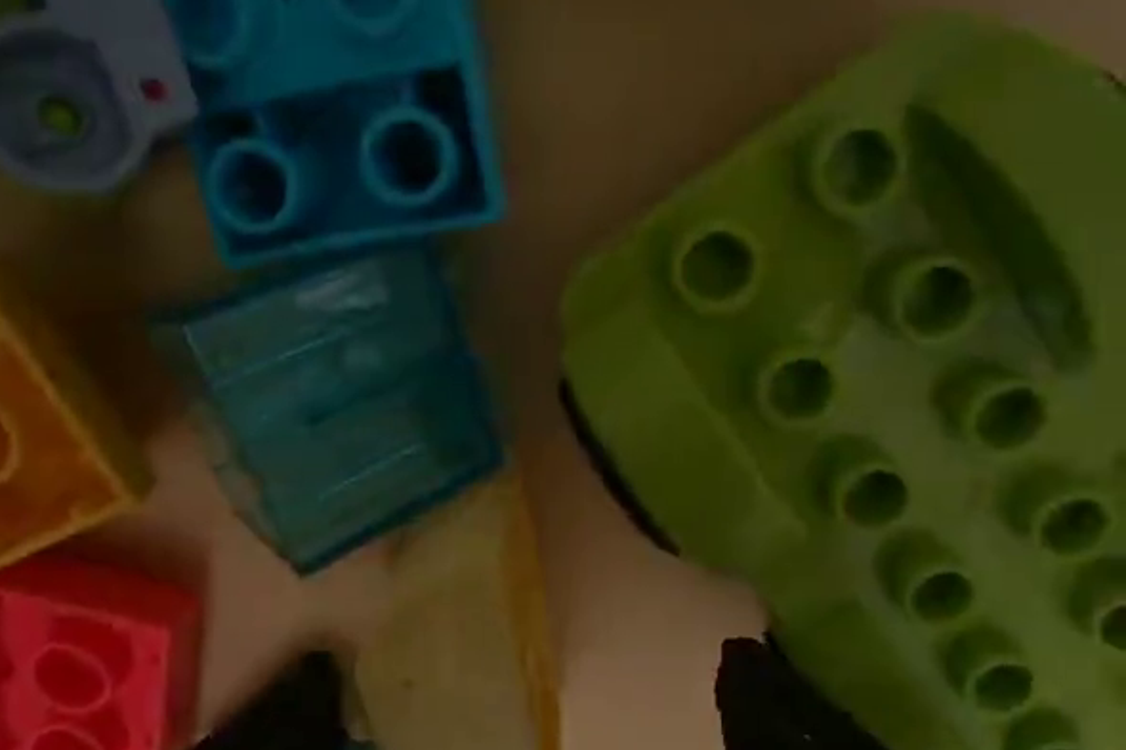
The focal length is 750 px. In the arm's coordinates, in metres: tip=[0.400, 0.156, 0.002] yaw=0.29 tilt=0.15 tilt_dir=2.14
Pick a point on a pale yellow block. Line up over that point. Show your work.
Pale yellow block: pixel (455, 703)
Spot straight below the gripper: (535, 684)
Error right in the image ≈ -0.008 m
Error up in the image ≈ 0.004 m
Image right, in the arm's axes = (cos(yaw), sin(yaw)) = (cos(0.29), sin(0.29)) = (0.958, 0.286)
Image up, in the arm's axes = (-sin(yaw), cos(yaw)) = (-0.286, 0.958)
Move = error right · image right + error up · image up = -0.008 · (0.958, 0.286) + 0.004 · (-0.286, 0.958) = (-0.009, 0.002) m
Goal = tip + move = (0.400, 0.156) + (-0.009, 0.002) = (0.391, 0.158) m
Distance to move = √((-0.009)² + 0.002²) = 0.009 m
Lined up already (within 0.02 m)? 0.009 < 0.02, so yes
